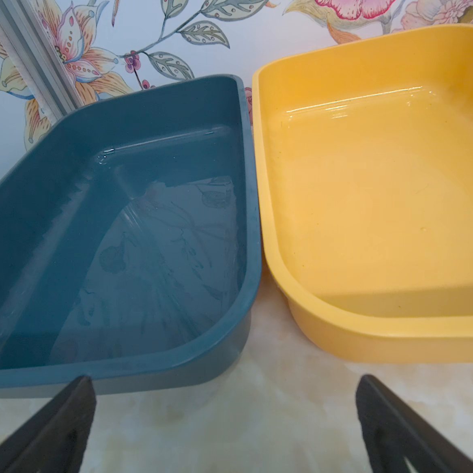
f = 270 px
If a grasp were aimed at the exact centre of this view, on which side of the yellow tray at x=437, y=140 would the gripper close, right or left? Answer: left
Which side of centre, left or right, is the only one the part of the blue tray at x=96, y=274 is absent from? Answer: right
